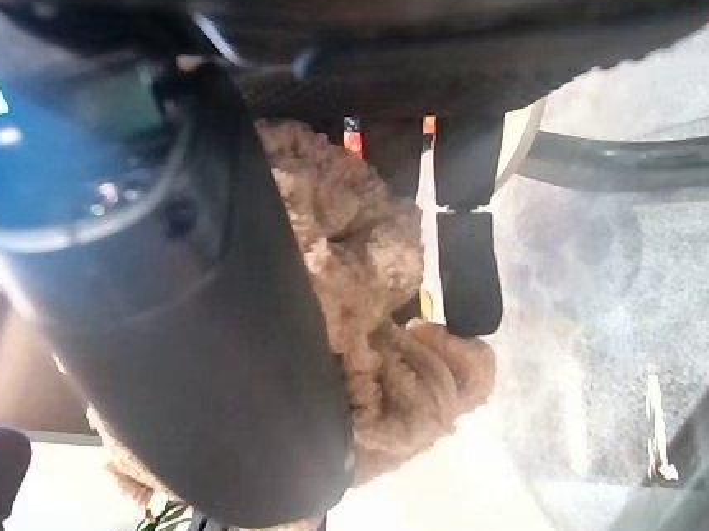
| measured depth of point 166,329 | 2.5 in |
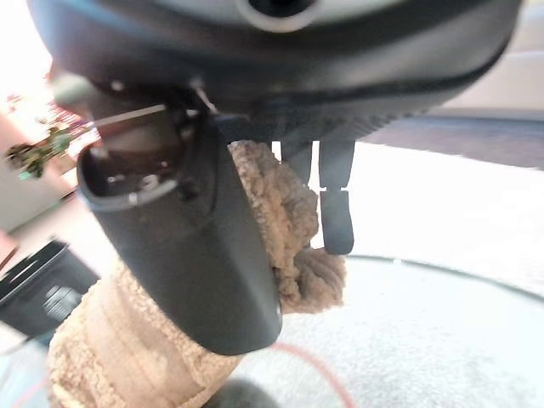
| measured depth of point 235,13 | 1.5 in |
